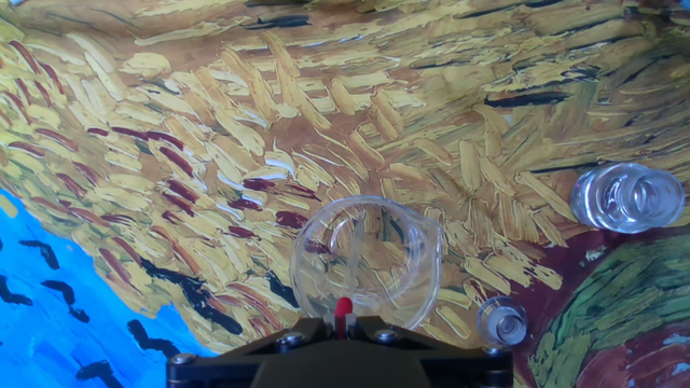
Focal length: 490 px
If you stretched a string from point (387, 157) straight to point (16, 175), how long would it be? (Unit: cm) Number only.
29.8
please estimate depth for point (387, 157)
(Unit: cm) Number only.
38.1
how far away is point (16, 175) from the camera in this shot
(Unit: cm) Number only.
39.3
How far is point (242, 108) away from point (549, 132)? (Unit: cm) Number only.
24.0
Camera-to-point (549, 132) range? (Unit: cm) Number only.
37.6
